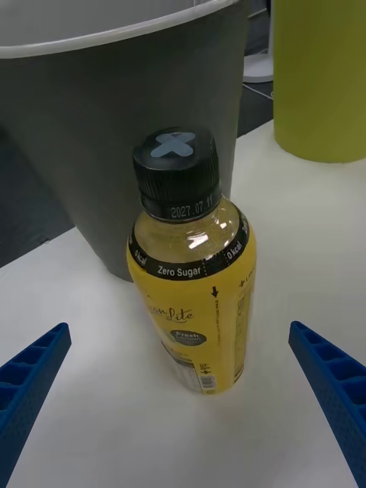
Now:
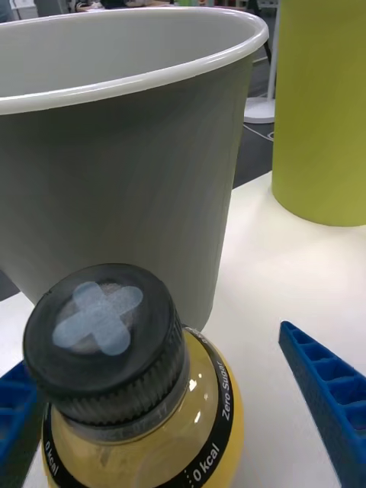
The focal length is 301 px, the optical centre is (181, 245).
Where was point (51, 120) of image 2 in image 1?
[116, 51]
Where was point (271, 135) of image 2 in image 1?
[271, 94]
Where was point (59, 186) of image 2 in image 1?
[117, 106]
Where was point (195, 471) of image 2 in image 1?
[228, 253]
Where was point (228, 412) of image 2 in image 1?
[246, 229]
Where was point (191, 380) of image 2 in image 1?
[222, 206]
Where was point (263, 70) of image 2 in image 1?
[263, 23]
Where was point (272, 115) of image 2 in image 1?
[271, 72]
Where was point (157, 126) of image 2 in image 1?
[185, 55]
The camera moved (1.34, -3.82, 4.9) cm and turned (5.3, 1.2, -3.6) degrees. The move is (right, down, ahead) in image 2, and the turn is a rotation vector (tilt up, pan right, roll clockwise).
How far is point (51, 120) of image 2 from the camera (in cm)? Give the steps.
In image 1: (116, 51)
Lens distortion: small
With the camera's turn undone = (116, 51) rotated by (-5.3, -1.2, 3.6) degrees = (124, 84)
Shift in x = 124 - 51 = 73 px
Pixels from centre = 124 - 181 = -57 px
Depth = (focal length * move right - pixels from centre * move ahead) / shift = (301 * 1.34 - (-57) * 4.9) / 73 = (403.34 - (-279.3)) / 73 = 682.64 / 73 = 9.4 cm
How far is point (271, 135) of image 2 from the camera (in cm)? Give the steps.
In image 1: (271, 94)
Lens distortion: small
With the camera's turn undone = (271, 94) rotated by (-5.3, -1.2, 3.6) degrees = (269, 134)
Shift in x = 269 - 271 = -2 px, too small to triangulate
Depth ≈ 220.7 cm
